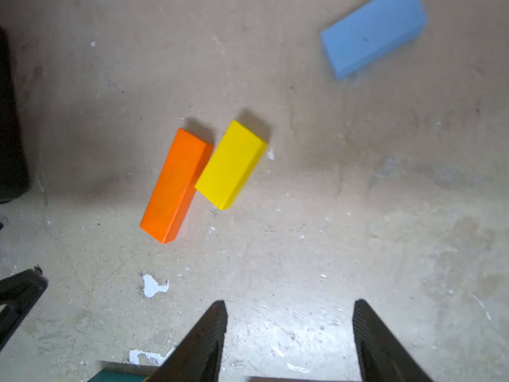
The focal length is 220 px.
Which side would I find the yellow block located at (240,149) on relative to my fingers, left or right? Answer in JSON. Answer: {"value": "left"}
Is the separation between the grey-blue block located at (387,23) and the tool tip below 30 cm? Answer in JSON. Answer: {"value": true}
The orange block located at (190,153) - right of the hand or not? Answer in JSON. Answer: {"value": false}
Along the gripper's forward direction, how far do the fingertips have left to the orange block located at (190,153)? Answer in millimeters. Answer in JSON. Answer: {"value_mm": 106}
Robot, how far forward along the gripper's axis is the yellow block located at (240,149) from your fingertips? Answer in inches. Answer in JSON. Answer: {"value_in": 3.8}
